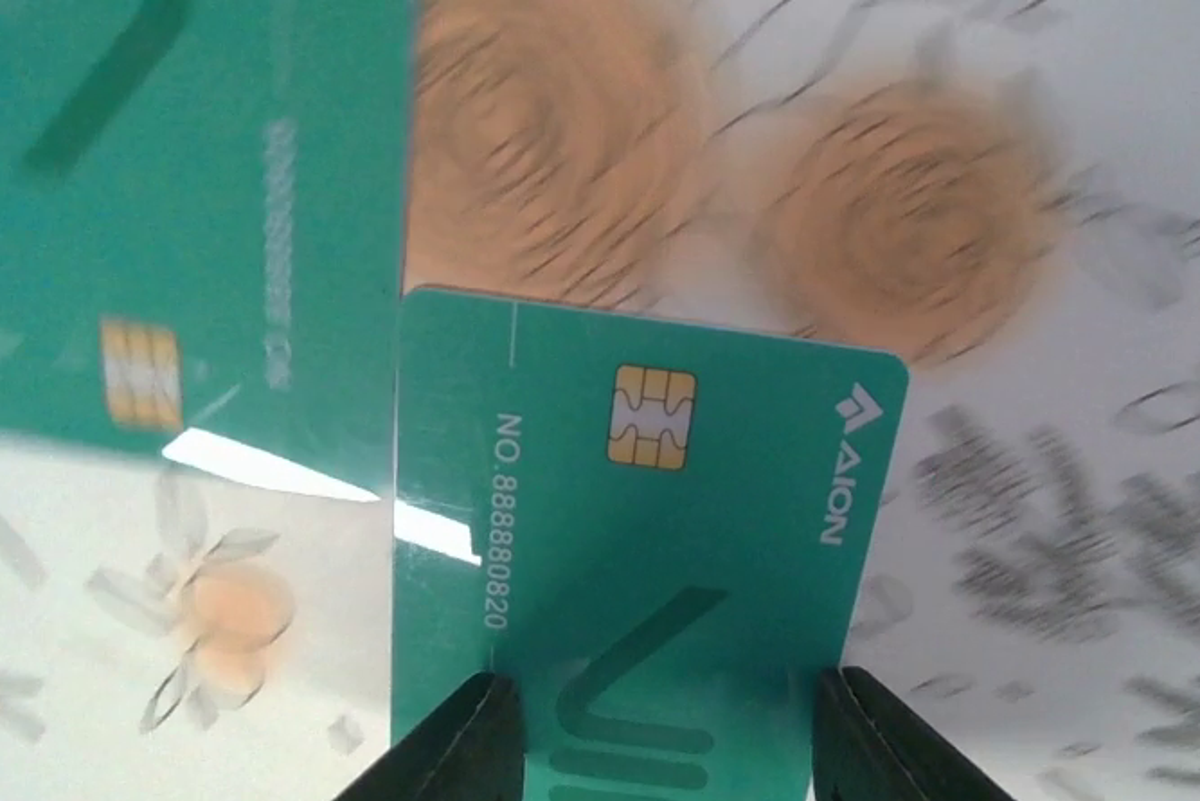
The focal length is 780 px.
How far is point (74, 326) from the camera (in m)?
0.079
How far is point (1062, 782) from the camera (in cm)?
9.4
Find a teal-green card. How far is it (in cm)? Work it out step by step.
Pixel: (644, 459)
Endpoints: (396, 564), (847, 627)
Apparent size = sqrt((847 - 396)^2 + (627 - 564)^2) = 455 px
Physical size: about 5.1 cm
Depth = focal length * physical size / apparent size = 780 * 5.1 / 455 = 8.7 cm
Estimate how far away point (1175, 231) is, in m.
0.072
